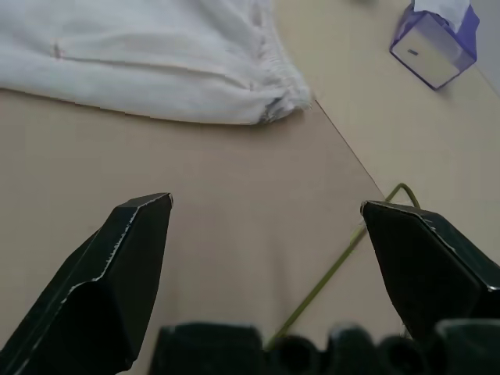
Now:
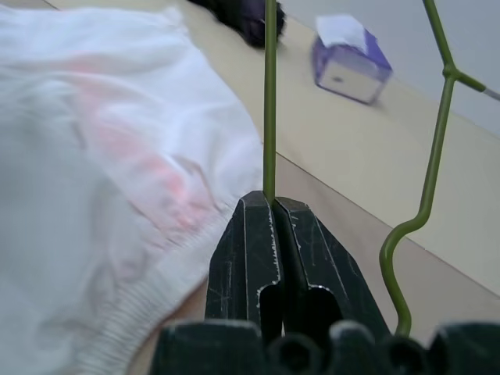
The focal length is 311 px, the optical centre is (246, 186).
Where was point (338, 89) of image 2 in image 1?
[410, 63]
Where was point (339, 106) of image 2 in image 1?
[402, 80]
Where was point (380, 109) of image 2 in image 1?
[446, 99]
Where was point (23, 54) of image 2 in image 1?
out of view
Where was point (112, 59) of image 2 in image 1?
out of view
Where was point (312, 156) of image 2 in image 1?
[349, 116]
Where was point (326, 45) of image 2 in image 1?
[416, 9]
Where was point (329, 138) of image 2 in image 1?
[375, 106]
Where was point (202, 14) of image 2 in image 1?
out of view
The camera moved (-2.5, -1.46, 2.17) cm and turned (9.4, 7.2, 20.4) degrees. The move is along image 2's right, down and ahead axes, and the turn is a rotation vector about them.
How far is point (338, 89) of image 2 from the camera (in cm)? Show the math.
Same point in image 1: (410, 63)
Lens distortion: small
Without the rotation = (410, 63) rotated by (-9.4, -7.2, -20.4) degrees = (318, 85)
Parallax in x = 318 − 338 = -20 px
Pixels from centre = 318 − 246 = 72 px
Depth = (focal length × move right − pixels from centre × move ahead) / parallax = (311 × (-2.5) − 72 × 2.17) / (-20) = (-777.5 − 156.24) / (-20) = -933.74 / (-20) = 46.7 cm
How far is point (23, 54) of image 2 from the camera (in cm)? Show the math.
Same point in image 1: out of view, so can't triangulate
Depth by eye ≈ 27.8 cm
